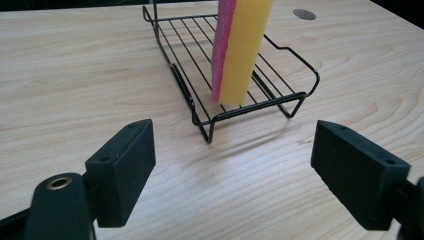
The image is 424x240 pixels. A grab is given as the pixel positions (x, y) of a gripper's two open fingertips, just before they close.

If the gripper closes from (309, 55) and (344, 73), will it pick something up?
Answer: No

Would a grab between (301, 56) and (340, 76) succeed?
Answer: No

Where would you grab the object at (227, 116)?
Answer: [[272, 109], [287, 121]]

